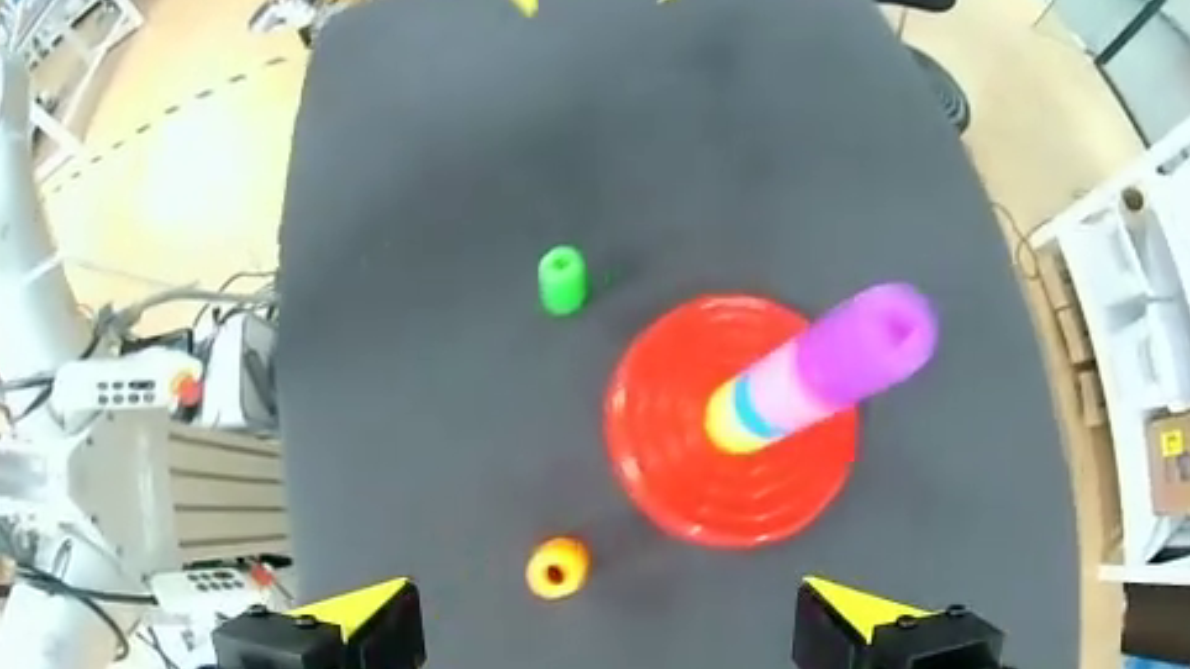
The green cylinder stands 2.0 inches high.
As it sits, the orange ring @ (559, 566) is 2.1 inches tall.
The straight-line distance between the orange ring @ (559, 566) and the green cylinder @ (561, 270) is 7.1 inches.
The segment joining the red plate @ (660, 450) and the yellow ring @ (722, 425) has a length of 1.7 inches.
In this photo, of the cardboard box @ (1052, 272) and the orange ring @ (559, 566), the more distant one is the cardboard box.
